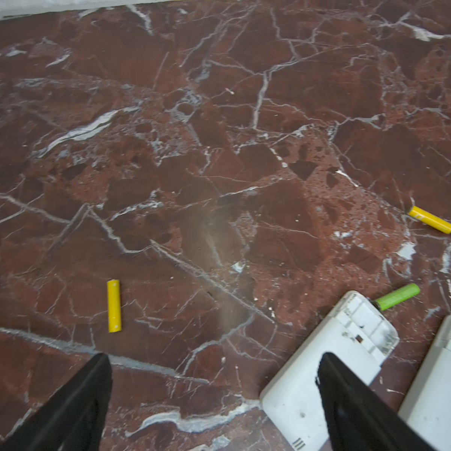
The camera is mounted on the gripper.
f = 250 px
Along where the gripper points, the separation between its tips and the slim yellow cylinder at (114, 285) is 0.127 m.
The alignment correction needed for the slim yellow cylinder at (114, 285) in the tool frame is 0.091 m to the left and 0.066 m down.
